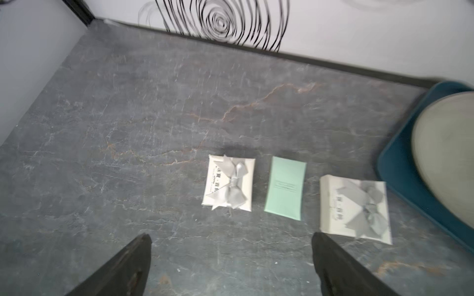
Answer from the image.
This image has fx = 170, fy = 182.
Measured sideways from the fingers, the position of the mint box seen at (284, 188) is 7.6 cm right.
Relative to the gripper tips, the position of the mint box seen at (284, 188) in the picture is higher.
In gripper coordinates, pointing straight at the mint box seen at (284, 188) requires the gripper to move down.
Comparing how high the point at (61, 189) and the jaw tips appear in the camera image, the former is higher.
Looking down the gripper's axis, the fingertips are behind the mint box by 13.3 cm.
